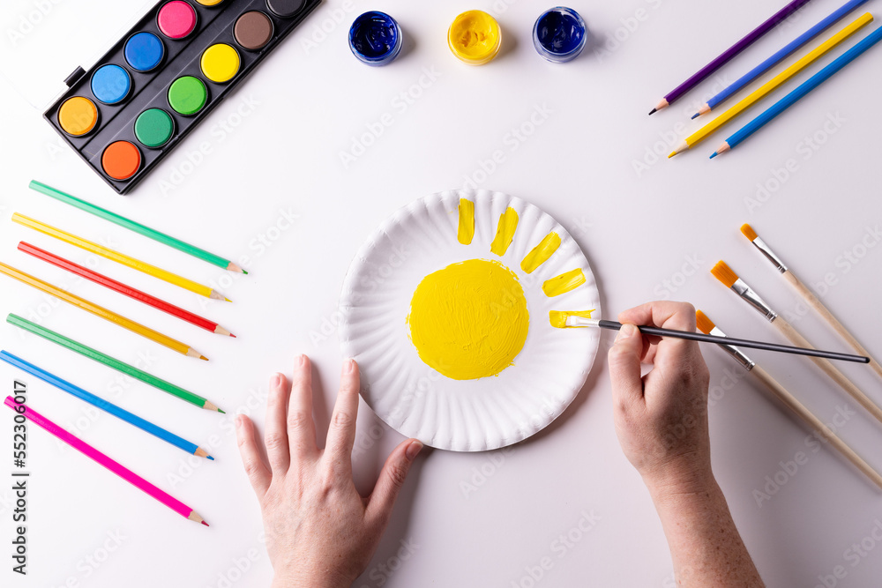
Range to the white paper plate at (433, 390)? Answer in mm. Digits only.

486

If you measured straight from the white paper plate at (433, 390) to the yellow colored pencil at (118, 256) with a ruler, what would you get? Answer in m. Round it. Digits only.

0.26

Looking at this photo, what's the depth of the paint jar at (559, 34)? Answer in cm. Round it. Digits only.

51

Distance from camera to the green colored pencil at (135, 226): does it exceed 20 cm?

yes

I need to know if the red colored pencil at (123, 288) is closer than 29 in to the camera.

yes

